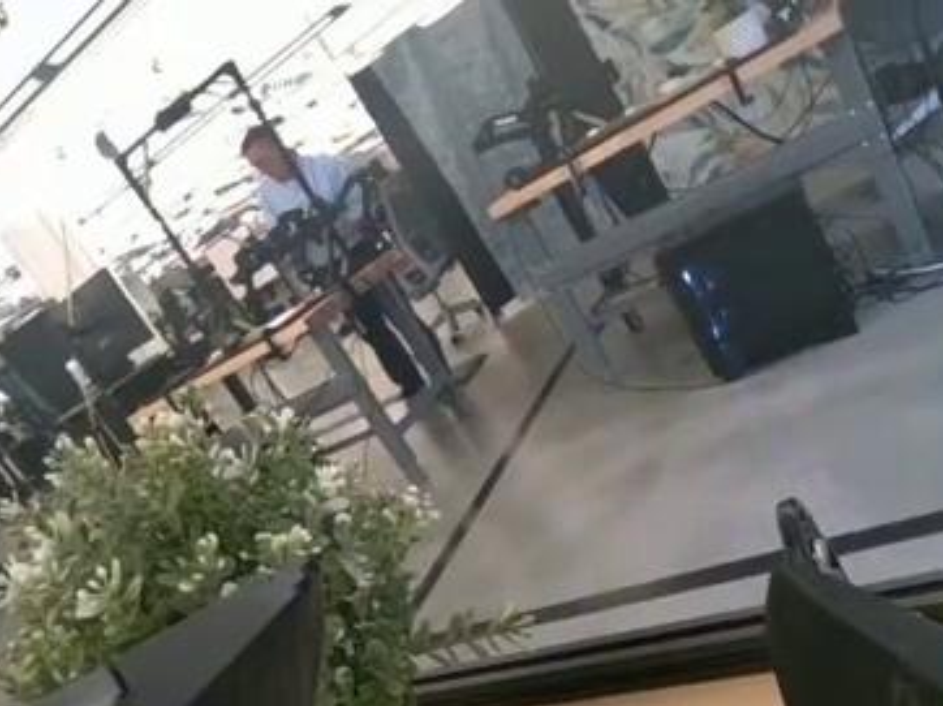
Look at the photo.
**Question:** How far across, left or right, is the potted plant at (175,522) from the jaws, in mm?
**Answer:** 114 mm left

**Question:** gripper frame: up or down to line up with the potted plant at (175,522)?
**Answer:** down

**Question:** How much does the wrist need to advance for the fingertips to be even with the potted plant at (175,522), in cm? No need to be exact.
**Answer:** 16 cm

